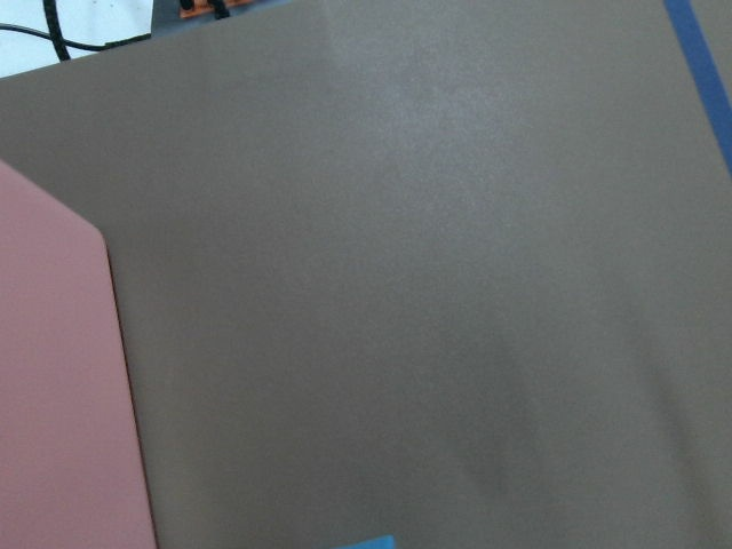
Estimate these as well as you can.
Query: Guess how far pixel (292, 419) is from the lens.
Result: 19.0 cm
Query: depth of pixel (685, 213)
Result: 19.7 cm
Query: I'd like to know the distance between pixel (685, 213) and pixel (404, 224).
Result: 10.5 cm
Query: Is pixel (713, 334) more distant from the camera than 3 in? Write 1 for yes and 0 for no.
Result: 1
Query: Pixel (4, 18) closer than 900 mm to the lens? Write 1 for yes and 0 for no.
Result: 1
